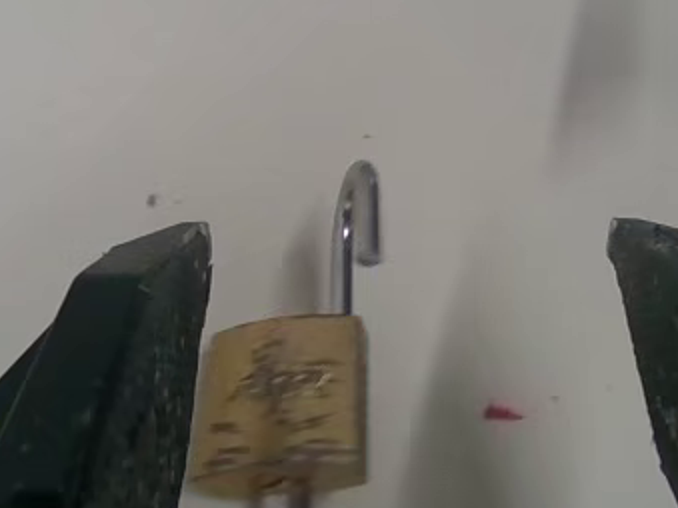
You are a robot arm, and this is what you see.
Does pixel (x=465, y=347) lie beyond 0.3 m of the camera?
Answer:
no
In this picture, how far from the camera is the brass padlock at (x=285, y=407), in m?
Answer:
0.113
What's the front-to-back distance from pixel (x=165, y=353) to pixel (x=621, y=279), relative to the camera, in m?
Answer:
0.023
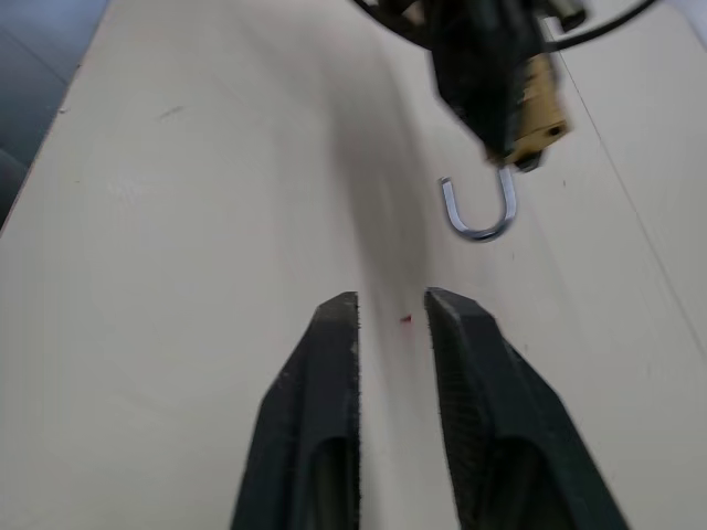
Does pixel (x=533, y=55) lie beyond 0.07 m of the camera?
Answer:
yes
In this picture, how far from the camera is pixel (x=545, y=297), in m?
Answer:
0.253
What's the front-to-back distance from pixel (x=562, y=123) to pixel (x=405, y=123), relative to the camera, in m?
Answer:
0.160
